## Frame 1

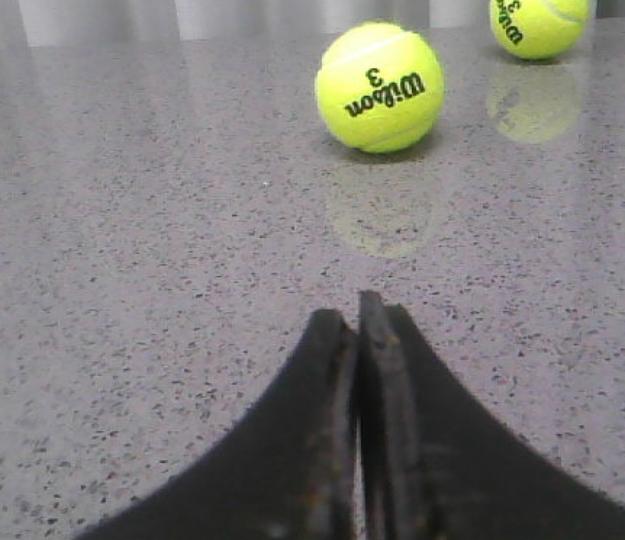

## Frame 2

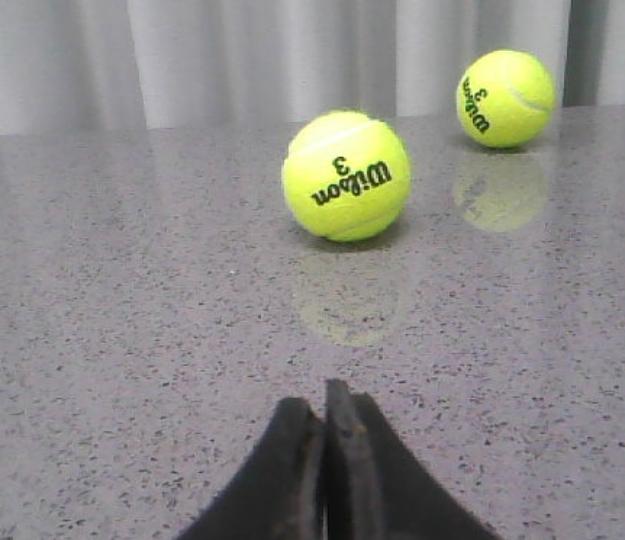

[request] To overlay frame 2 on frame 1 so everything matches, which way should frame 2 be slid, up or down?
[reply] Up
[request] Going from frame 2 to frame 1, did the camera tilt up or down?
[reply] Down
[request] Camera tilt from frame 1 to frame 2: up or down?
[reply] Up
